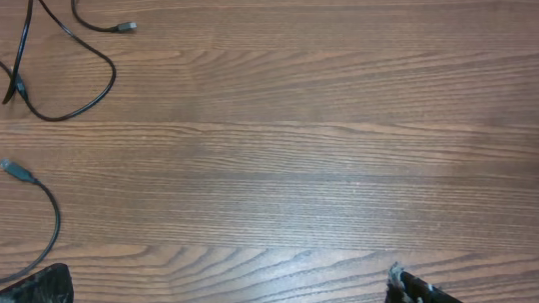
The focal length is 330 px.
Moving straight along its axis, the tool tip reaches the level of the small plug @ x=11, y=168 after 28.9cm.
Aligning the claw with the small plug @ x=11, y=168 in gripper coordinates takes 27.6cm to the left and 10.3cm down.
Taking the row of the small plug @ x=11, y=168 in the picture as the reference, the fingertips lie below it.
